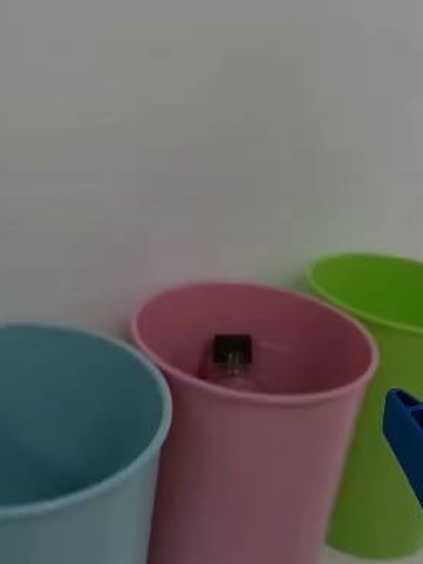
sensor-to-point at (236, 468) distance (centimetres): 36.1
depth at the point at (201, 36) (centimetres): 39.7
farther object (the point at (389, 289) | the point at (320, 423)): point at (389, 289)
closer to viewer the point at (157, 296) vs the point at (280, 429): point at (280, 429)
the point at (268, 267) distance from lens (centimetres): 51.8
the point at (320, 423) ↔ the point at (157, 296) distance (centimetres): 15.0
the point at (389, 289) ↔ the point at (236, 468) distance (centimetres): 27.8
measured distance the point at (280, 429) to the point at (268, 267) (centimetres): 19.5
